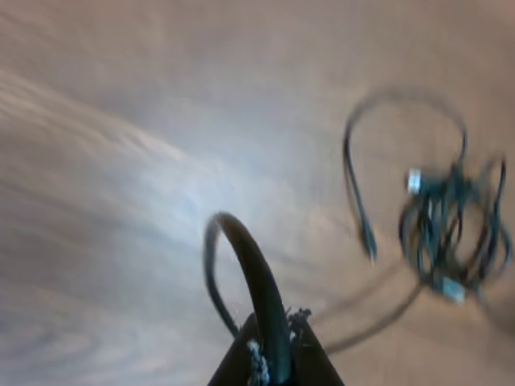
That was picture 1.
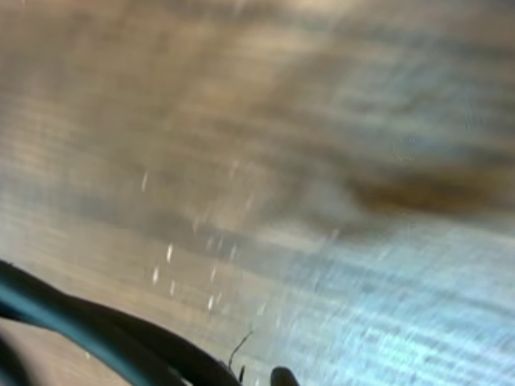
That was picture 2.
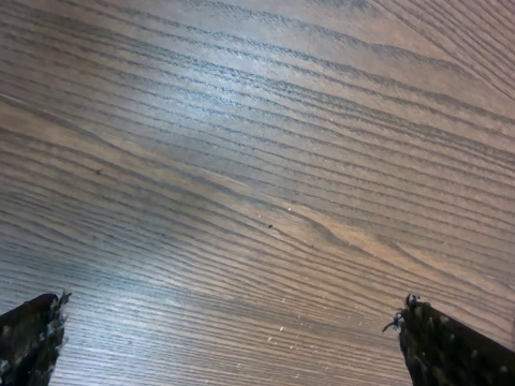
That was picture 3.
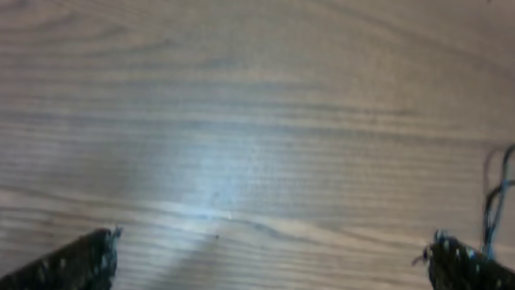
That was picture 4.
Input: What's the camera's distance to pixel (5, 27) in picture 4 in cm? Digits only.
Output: 21.4
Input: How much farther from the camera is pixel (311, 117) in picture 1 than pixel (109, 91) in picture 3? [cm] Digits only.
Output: 21.5
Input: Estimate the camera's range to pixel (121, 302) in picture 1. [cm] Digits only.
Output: 32.7
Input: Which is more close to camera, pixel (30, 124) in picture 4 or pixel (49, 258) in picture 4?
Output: pixel (49, 258) in picture 4
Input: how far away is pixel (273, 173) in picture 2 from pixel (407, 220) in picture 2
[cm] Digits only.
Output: 3.5
